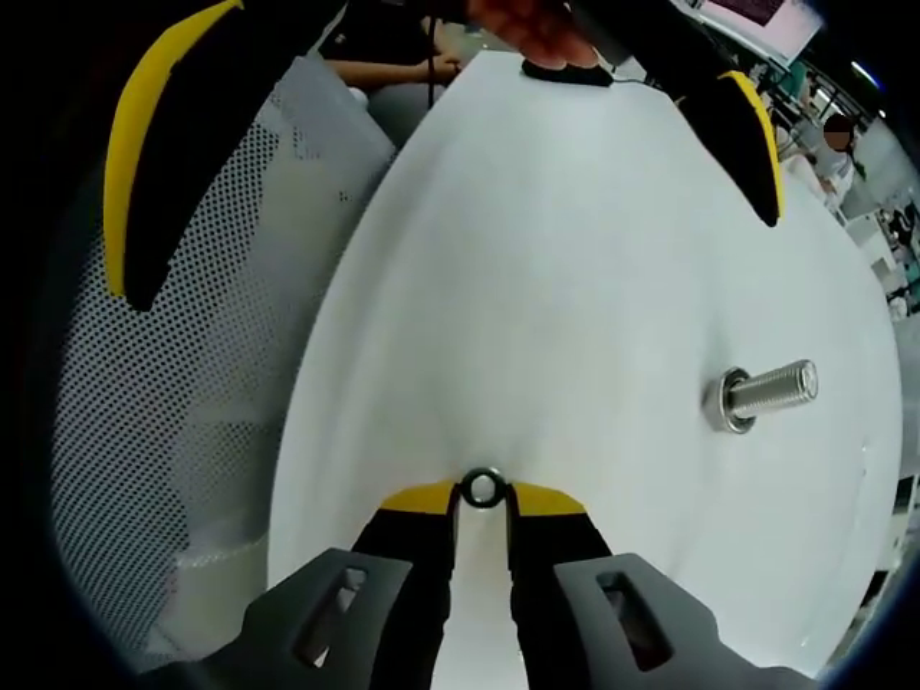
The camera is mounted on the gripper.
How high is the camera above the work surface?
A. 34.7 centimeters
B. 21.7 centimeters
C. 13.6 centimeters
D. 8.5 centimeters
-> C. 13.6 centimeters
